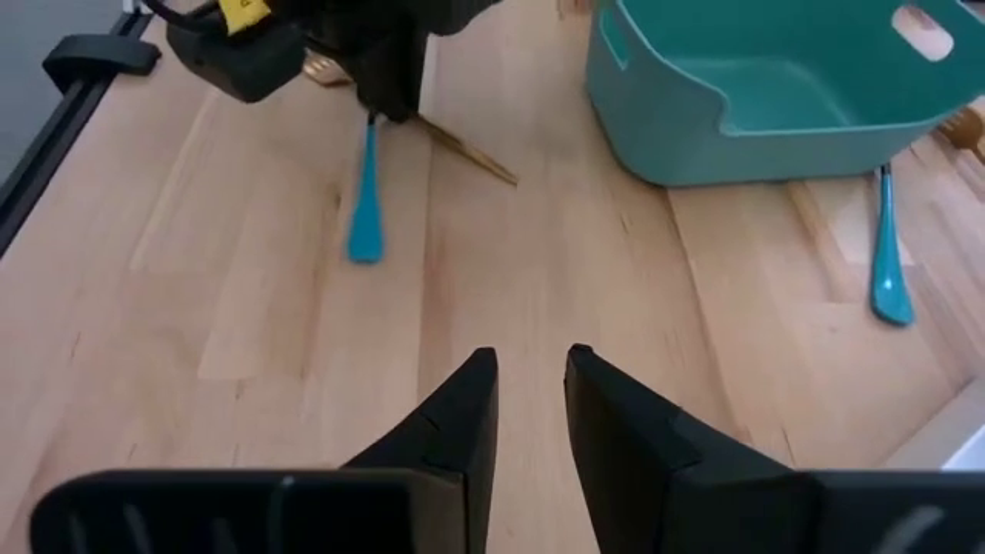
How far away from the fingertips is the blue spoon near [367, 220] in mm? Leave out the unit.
172
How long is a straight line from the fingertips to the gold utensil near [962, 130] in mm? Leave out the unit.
396
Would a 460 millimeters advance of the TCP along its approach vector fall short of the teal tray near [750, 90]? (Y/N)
N
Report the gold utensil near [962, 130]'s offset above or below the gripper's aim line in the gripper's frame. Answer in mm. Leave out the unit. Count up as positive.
33
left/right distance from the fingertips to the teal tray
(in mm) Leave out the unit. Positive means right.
172
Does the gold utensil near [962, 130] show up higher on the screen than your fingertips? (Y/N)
Y
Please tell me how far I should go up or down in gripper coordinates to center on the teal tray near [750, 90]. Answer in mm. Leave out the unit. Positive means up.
59
